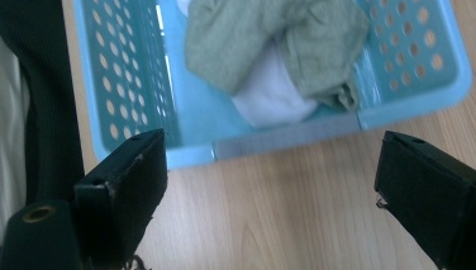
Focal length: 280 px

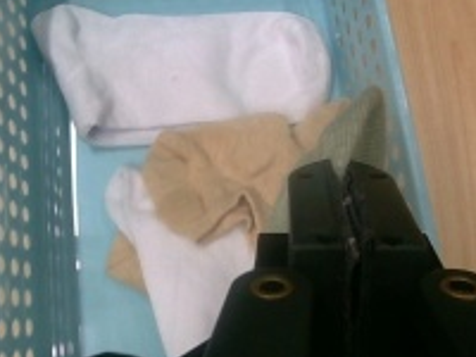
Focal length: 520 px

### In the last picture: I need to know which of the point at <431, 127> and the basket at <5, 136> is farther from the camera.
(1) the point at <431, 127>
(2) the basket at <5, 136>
(1) the point at <431, 127>

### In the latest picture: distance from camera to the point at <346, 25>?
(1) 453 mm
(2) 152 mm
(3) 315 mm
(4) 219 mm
(3) 315 mm

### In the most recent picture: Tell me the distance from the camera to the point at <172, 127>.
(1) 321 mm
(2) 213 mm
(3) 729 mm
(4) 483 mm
(1) 321 mm

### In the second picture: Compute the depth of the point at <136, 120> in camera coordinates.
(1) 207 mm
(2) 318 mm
(2) 318 mm

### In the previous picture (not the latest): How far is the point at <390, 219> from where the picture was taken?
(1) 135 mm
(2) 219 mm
(2) 219 mm

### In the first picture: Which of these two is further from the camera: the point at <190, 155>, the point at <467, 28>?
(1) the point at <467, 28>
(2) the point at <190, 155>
(1) the point at <467, 28>

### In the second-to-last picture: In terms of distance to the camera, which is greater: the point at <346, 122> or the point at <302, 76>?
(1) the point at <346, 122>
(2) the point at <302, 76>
(2) the point at <302, 76>

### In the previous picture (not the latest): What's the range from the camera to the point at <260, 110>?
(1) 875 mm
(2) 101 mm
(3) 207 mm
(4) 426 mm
(3) 207 mm

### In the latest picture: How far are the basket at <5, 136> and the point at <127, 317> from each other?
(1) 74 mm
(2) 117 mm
(2) 117 mm

